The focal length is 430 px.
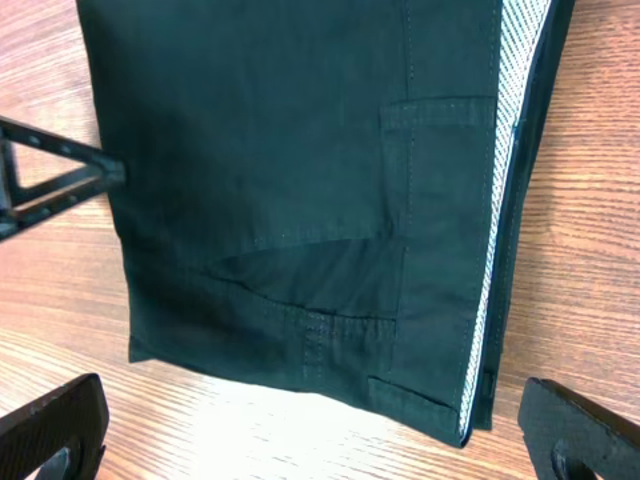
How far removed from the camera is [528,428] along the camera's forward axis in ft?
0.31

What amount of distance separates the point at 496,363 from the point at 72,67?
35.4 centimetres

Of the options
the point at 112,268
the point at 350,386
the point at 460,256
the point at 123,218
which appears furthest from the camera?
the point at 112,268

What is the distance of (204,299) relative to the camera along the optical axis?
0.978 feet

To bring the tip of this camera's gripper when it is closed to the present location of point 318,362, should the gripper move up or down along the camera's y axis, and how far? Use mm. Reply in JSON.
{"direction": "down", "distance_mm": 39}

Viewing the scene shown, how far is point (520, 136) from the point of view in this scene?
0.612 ft

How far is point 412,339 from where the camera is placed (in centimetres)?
22.8

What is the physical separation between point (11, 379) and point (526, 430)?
1.748 feet

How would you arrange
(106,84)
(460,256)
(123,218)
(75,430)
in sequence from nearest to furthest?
(75,430), (460,256), (106,84), (123,218)

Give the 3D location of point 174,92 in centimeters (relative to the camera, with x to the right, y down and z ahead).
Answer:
(-9.2, -9.3, 27.2)

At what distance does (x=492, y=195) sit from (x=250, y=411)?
0.22m

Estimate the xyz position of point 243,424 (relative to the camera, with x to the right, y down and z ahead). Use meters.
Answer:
(-0.055, 0.133, 0.311)

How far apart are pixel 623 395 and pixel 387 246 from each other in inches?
5.07

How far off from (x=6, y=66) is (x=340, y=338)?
0.36m

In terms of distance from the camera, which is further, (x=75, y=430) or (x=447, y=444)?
(x=447, y=444)

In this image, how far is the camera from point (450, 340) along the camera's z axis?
0.711 feet

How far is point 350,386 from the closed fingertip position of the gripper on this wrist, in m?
0.17

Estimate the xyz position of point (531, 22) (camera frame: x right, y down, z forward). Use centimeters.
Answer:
(8.6, -8.8, 17.3)

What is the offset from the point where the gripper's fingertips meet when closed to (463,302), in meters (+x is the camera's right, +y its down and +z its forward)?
(0.070, -0.004, 0.116)

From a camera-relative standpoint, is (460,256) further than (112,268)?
No

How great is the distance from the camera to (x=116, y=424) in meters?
0.38

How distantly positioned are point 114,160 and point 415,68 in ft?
0.56

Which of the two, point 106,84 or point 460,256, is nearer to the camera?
point 460,256

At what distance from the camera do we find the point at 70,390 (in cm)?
8.2

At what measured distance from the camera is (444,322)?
218 mm

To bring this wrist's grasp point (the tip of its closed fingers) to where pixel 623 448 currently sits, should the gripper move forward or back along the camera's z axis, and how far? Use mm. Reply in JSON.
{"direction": "back", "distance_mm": 30}

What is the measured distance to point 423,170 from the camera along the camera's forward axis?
0.694 ft
